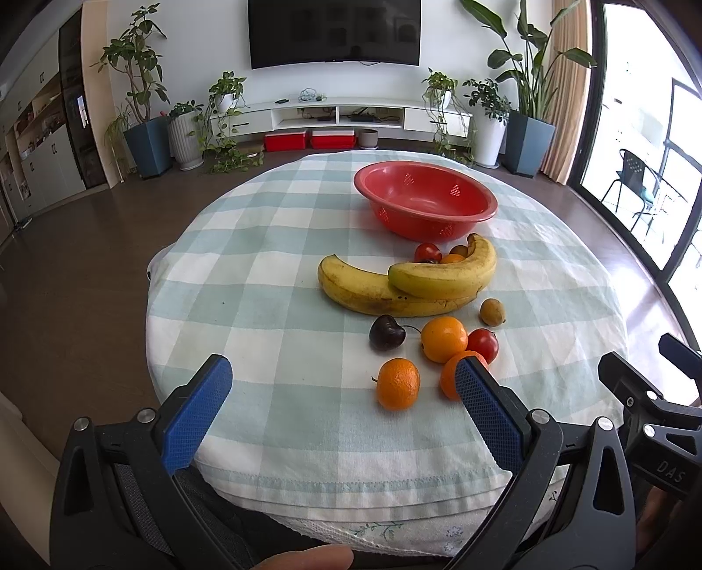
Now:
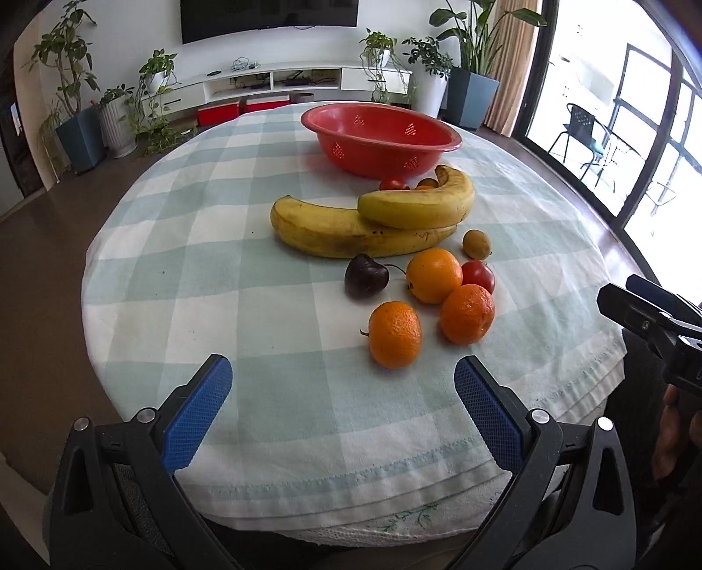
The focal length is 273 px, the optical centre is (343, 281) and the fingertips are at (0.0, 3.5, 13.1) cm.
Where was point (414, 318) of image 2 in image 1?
[413, 374]
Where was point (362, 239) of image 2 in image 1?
[388, 302]
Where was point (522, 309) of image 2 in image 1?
[523, 375]
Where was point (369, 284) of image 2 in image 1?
[387, 341]
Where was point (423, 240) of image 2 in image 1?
[442, 306]
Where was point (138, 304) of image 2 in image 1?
[198, 326]
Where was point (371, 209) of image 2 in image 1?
[398, 280]
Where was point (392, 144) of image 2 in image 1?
[429, 214]
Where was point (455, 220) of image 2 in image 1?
[470, 292]
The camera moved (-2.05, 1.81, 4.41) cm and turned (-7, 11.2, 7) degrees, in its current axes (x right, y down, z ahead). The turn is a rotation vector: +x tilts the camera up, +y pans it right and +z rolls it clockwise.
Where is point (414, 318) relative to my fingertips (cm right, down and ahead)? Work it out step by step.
Match in image 1: (413, 374)
Lens distortion: too large to triangulate
Estimated depth ~ 15.0 cm
Right of the camera ~ 4.1 cm
Down from the camera ~ 2.1 cm
Offset = (right, down, depth) - fingertips = (4.1, 2.1, 15.0) - (0.0, 3.5, 13.1) = (4.1, -1.4, 1.9) cm
Would closing now pinch that exact spot? no
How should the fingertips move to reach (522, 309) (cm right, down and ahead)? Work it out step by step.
Match in image 1: (523, 375)
Lens distortion: too large to triangulate
Estimated depth ~ 19.2 cm
Right of the camera ~ 15.1 cm
Down from the camera ~ 2.4 cm
Offset = (right, down, depth) - fingertips = (15.1, 2.4, 19.2) - (0.0, 3.5, 13.1) = (15.1, -1.1, 6.1) cm
Would closing now pinch that exact spot? no
